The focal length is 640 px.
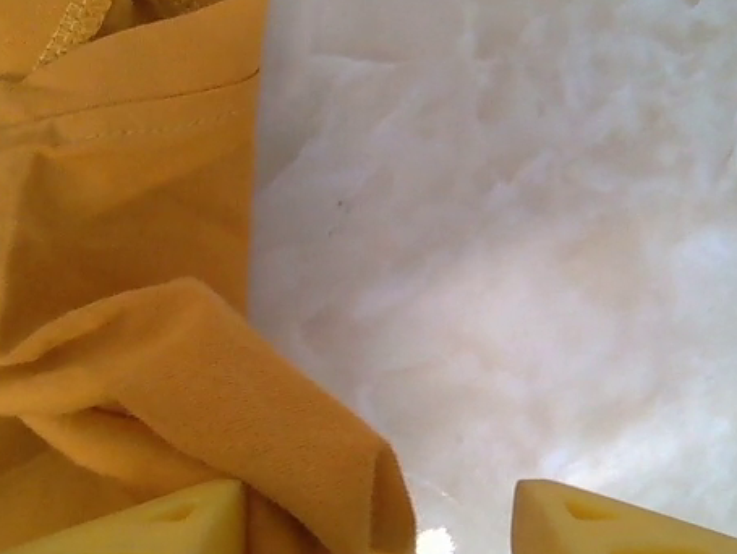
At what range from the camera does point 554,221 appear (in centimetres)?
17.7

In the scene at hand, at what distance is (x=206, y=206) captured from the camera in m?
0.143

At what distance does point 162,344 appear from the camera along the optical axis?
0.337 feet

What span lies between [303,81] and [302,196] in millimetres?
29

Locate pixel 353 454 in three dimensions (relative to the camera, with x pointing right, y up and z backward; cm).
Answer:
(-0.2, -2.6, -9.5)

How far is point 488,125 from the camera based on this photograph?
0.561ft

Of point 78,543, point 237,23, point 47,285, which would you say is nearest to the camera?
point 78,543

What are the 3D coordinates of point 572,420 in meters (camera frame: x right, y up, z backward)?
(0.058, -0.041, -0.180)

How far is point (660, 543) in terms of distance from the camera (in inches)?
2.79

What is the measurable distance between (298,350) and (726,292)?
13.0 centimetres

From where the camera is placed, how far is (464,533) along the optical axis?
174mm

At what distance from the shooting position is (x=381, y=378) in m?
0.167

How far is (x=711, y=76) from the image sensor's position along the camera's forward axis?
0.613 feet

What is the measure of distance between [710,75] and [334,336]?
13.6 cm

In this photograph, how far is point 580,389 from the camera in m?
0.180

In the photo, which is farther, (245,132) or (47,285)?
(245,132)

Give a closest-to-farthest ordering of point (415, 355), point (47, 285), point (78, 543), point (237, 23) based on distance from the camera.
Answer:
point (78, 543) < point (47, 285) < point (237, 23) < point (415, 355)

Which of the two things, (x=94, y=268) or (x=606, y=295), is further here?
(x=606, y=295)

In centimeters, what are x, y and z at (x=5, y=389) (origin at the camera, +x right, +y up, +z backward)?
(-6.1, -1.9, -10.8)

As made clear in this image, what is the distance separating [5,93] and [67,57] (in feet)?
0.045

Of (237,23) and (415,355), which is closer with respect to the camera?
(237,23)

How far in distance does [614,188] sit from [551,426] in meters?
0.070

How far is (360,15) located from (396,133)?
31 mm
